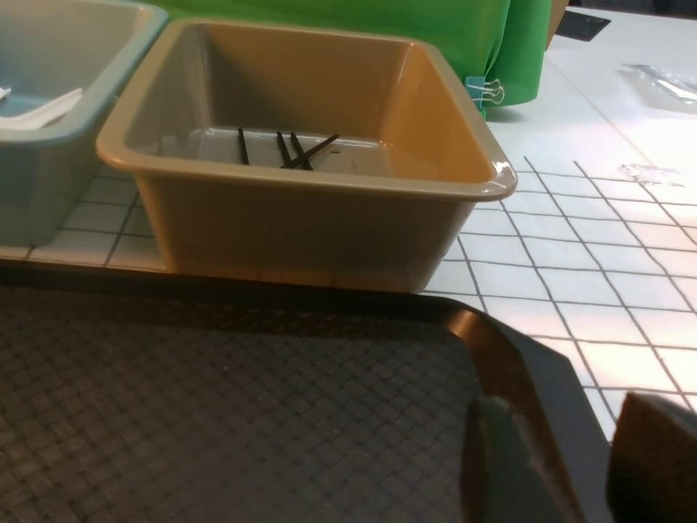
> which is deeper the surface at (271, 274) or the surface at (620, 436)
Probably the surface at (271, 274).
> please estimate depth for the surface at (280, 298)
Close to 0.381 m.
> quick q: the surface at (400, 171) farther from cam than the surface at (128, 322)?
yes
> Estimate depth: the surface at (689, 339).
About 0.415 m from the camera.
